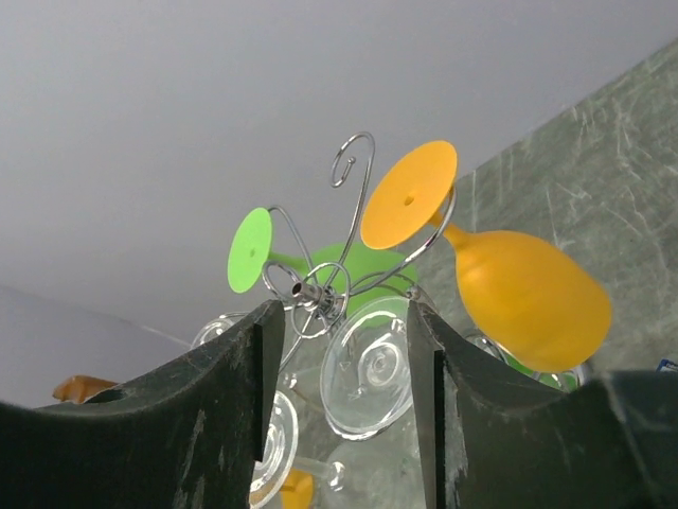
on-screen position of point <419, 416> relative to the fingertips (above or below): below
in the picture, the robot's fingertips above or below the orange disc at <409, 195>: below
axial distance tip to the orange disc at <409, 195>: 4.5 in
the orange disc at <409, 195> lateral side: right
